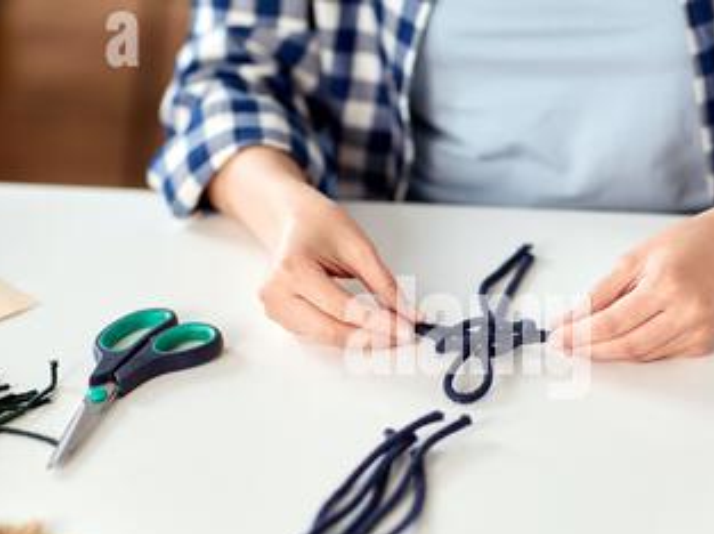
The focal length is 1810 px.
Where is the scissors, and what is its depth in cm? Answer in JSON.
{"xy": [135, 366], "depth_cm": 117.4}
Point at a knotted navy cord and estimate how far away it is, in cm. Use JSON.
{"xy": [359, 516], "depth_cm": 105.2}
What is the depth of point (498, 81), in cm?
148.2
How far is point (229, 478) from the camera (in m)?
1.091
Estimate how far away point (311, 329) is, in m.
1.219
